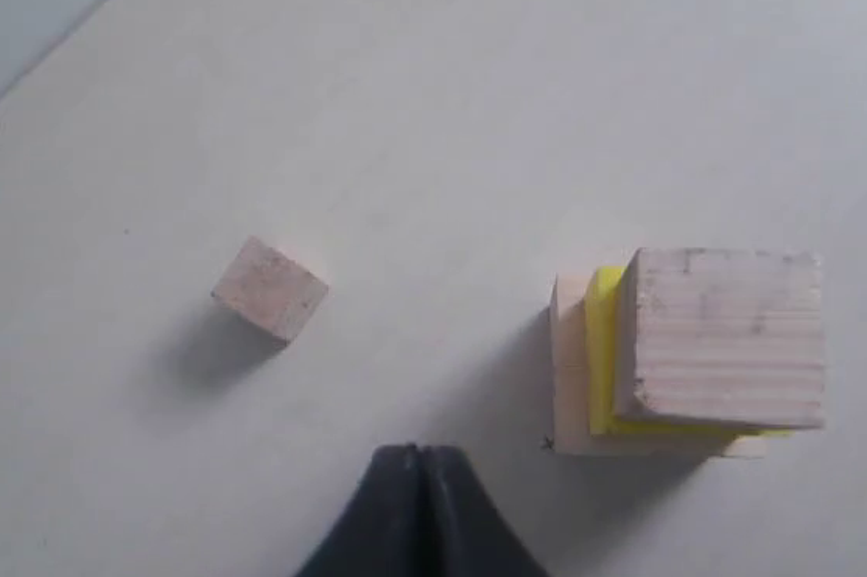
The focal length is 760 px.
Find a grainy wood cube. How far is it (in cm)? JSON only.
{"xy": [263, 286], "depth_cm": 38.9}
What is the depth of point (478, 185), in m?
0.427
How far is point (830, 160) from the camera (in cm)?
40.7
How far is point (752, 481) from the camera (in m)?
0.384
